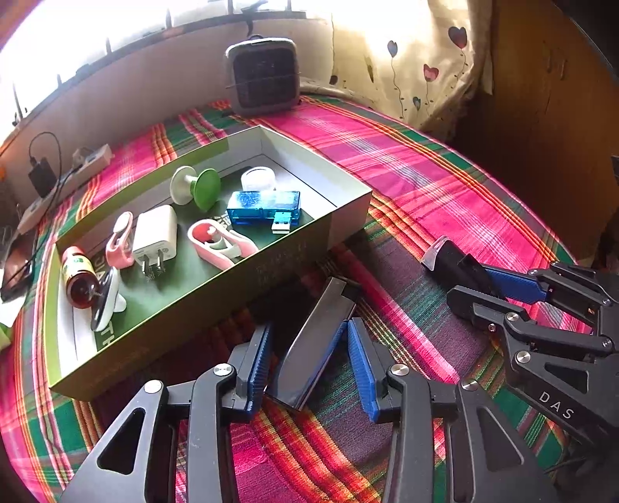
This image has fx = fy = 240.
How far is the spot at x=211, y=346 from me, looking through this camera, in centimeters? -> Around 12.0 centimeters
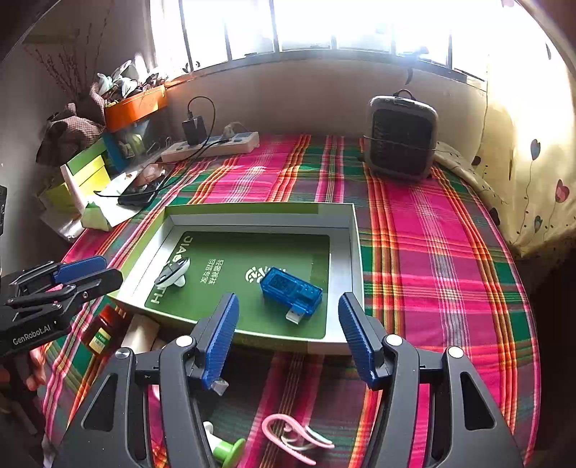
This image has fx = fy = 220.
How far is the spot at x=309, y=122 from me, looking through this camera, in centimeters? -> Around 49.4 centimeters
